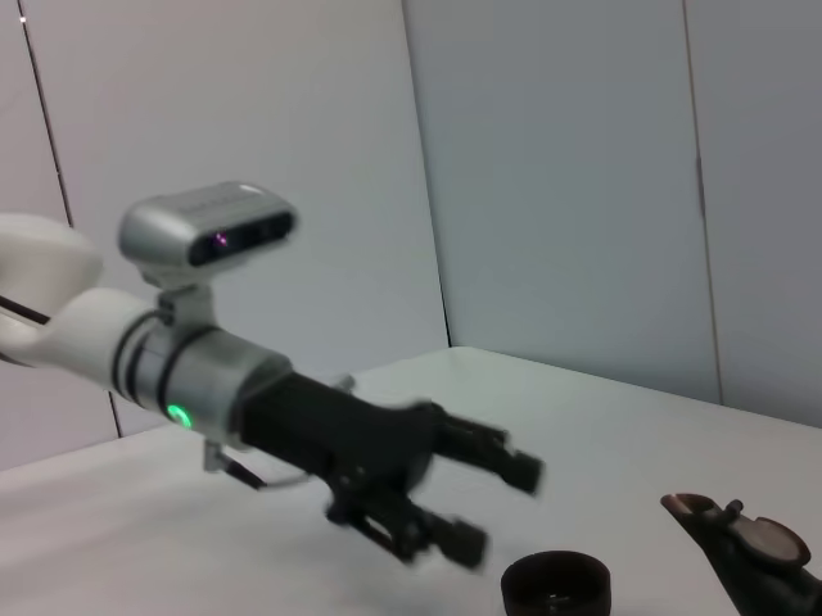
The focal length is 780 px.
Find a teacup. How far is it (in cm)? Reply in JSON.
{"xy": [555, 584], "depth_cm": 38.0}
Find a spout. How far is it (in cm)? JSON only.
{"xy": [745, 547], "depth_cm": 25.9}
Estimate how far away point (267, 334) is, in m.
0.866
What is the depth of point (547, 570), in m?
0.380
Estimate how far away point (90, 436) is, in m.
0.788
